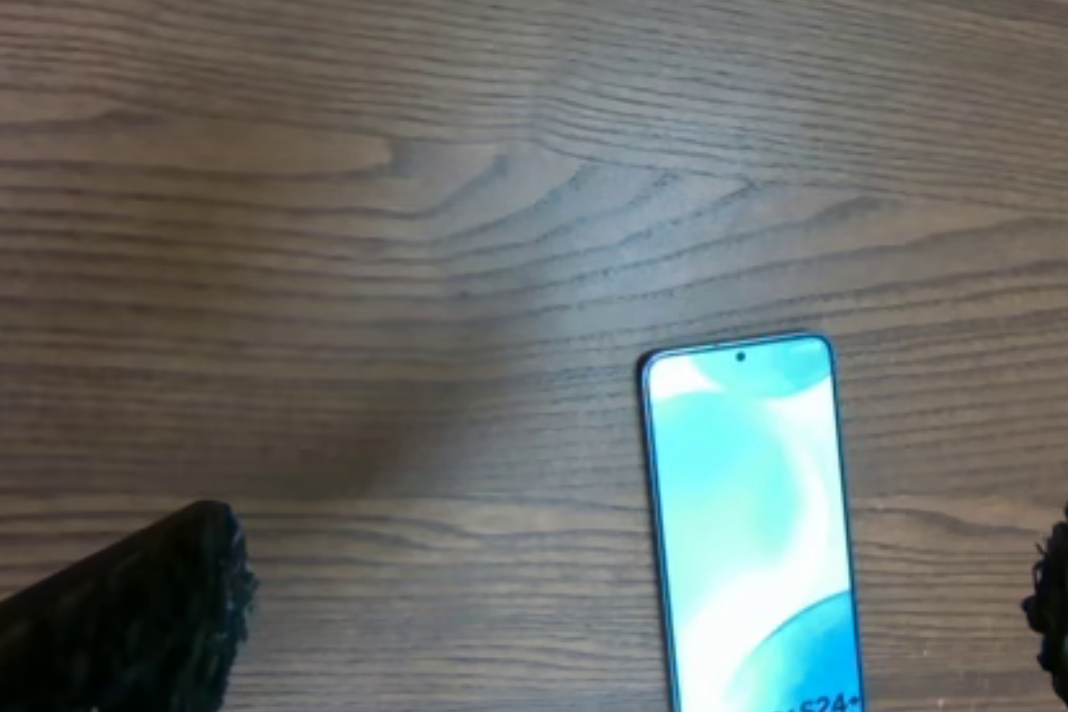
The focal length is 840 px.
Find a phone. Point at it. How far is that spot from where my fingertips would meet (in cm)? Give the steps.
Where the fingertips would meet: at (651, 550), depth: about 9.5 cm
Phone: at (741, 403), depth: about 30.9 cm
Ahead = object depth - fingertip depth = 30.9 - 9.5 = 21.4 cm
Right of the fingertips: about 3.1 cm
Down from the fingertips: about 2.2 cm
Total distance = sqrt(ahead^2 + right^2 + down^2) = sqrt(21.4^2 + 3.1^2 + 2.2^2) = 21.7 cm
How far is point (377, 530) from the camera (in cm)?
28.5
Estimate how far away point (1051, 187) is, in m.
0.357
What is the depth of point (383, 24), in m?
0.286
